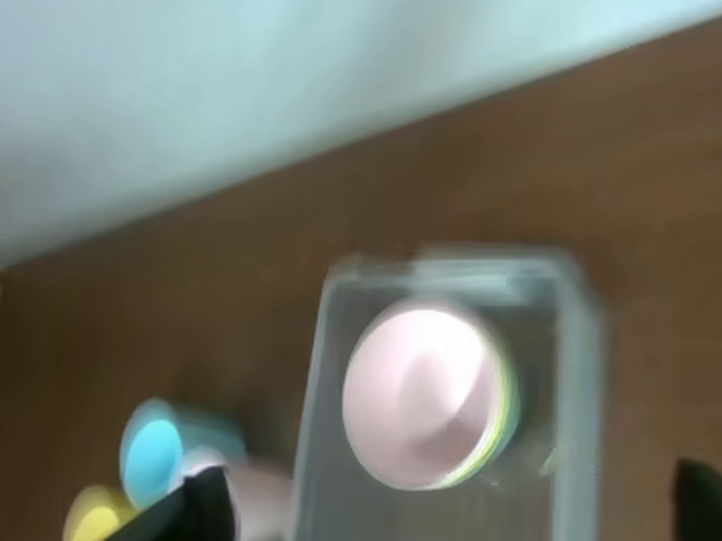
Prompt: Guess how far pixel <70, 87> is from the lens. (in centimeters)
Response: about 57.6 cm

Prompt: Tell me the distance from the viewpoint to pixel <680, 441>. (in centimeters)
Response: about 37.2 cm

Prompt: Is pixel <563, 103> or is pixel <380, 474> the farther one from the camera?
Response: pixel <563, 103>

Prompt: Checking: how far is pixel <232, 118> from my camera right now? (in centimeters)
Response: about 60.5 cm

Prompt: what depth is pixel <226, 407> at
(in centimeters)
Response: about 63.9 cm

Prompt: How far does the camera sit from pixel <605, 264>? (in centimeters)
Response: about 43.3 cm

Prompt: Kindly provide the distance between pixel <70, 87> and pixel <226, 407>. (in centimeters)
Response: about 32.4 cm

